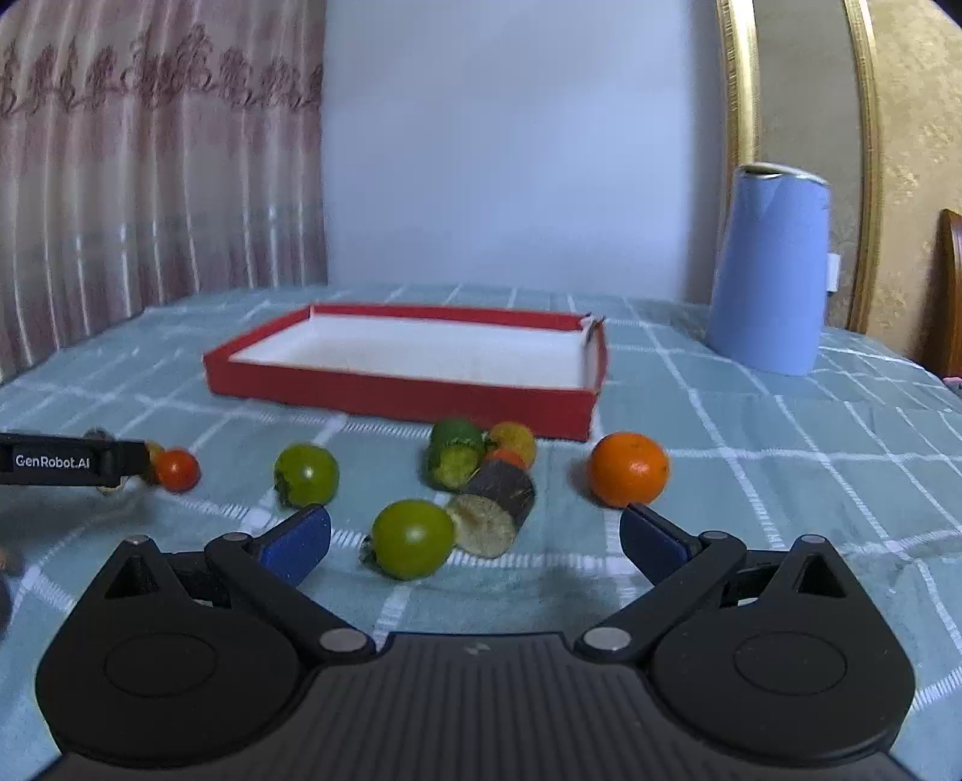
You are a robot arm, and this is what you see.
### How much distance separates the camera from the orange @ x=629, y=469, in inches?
I'd estimate 8.3in.

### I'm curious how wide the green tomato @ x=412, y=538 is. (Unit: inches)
Close to 1.4in.

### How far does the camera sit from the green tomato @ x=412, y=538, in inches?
It's about 6.6in away.

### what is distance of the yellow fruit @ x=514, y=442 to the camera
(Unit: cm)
The yellow fruit @ x=514, y=442 sits about 23.7cm away.

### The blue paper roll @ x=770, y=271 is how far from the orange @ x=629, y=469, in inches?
My estimate is 13.1in.

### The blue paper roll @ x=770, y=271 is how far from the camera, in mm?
About 382mm from the camera.

